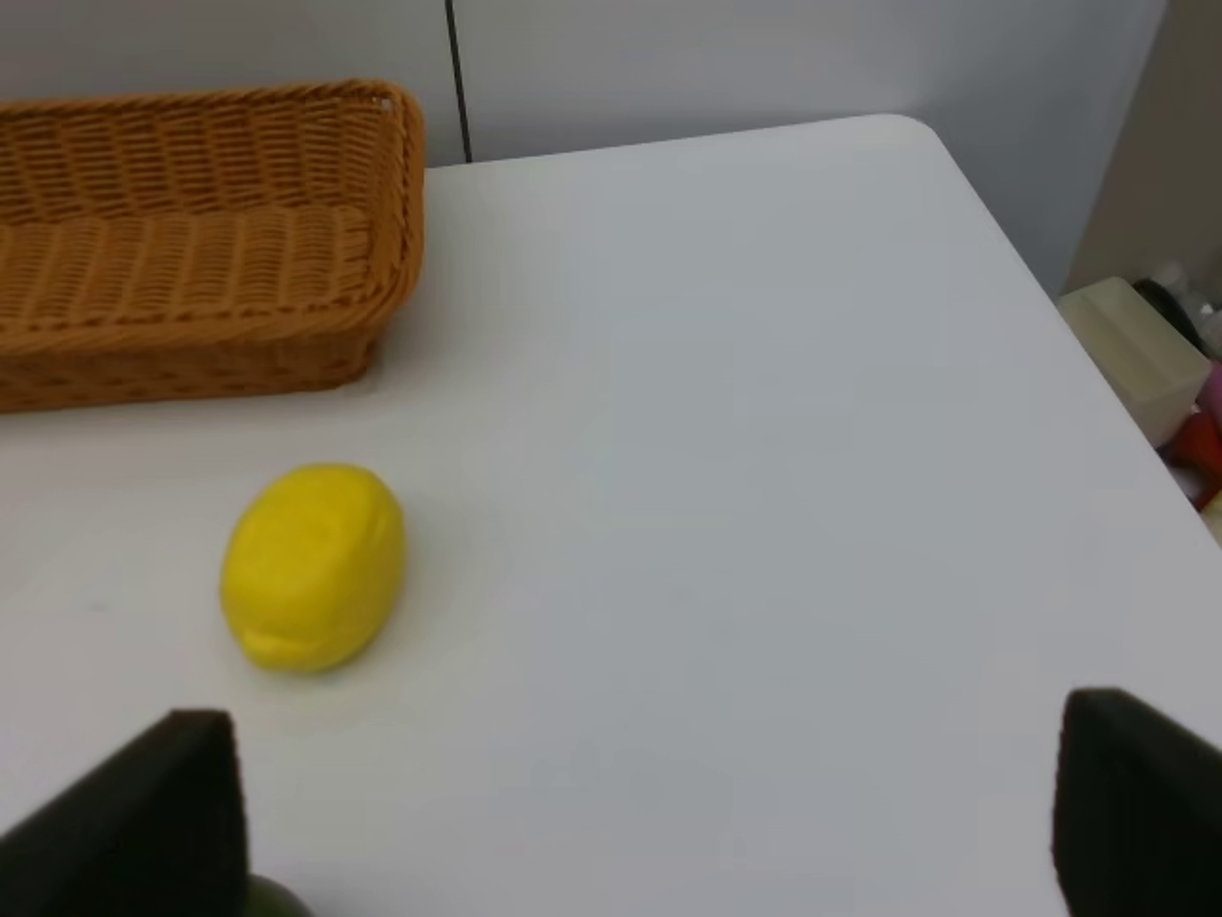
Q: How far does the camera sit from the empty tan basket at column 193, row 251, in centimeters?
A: ~61.7 centimeters.
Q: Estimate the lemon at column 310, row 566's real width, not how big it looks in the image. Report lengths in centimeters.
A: ~6.7 centimeters.
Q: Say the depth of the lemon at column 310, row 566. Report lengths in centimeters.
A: ~40.3 centimeters.
